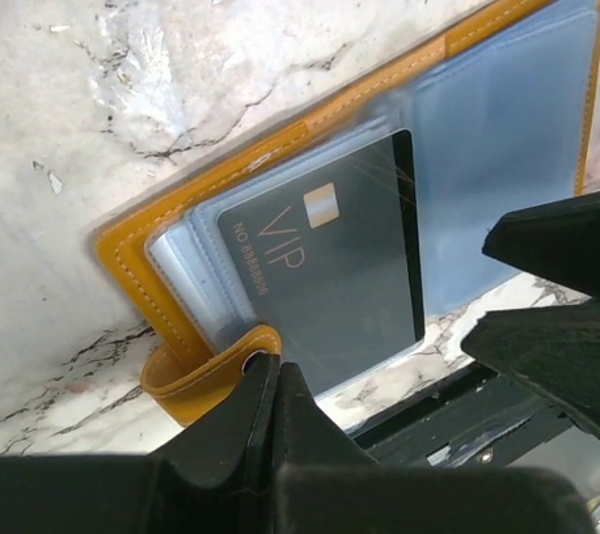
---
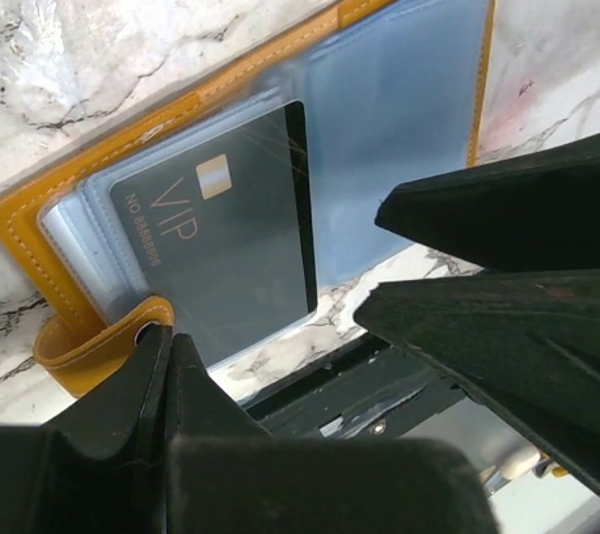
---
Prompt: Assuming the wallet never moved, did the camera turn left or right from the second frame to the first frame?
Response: left

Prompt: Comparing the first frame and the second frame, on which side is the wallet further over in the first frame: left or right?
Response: right

